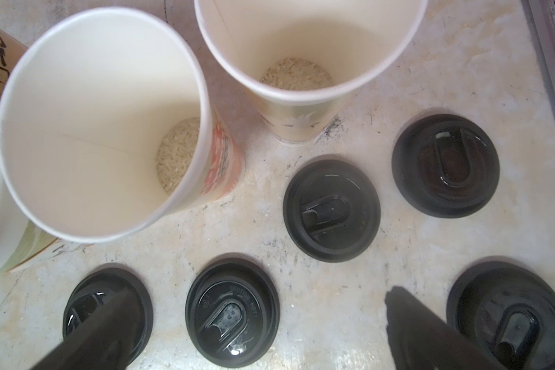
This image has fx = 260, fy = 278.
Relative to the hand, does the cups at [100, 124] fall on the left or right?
left
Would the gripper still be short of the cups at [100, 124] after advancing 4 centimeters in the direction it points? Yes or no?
yes
